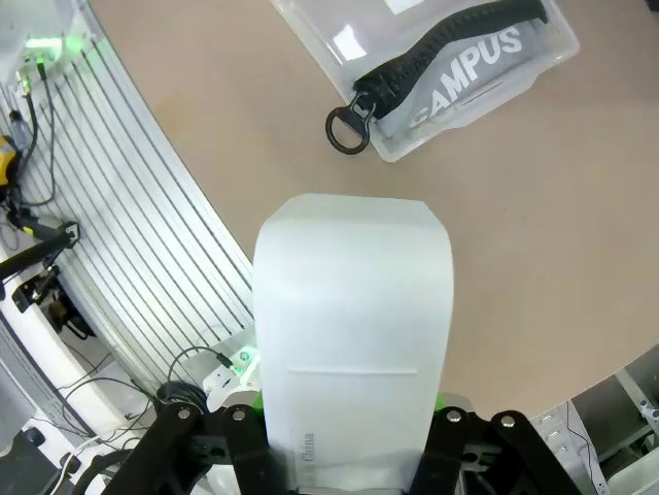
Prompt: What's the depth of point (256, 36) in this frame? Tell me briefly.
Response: The range from the camera to point (256, 36) is 0.331 meters.

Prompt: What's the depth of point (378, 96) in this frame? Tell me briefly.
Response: The range from the camera to point (378, 96) is 0.292 meters.

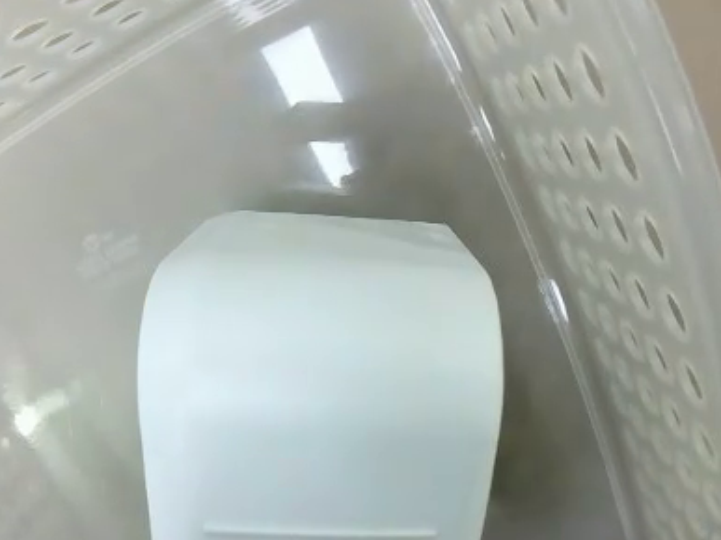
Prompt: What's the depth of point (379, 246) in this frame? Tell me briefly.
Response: The range from the camera to point (379, 246) is 0.091 meters.

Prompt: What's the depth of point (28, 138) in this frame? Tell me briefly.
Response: The range from the camera to point (28, 138) is 0.146 meters.

